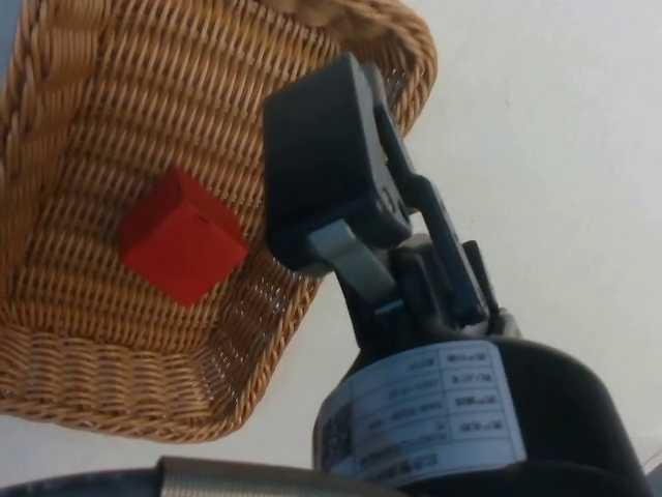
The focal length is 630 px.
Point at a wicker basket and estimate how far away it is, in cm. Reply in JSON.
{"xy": [113, 389], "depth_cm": 40.7}
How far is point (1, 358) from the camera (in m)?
0.381
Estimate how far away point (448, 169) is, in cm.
44.0
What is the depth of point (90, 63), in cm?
33.2
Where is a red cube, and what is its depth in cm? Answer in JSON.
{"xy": [182, 237], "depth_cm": 34.3}
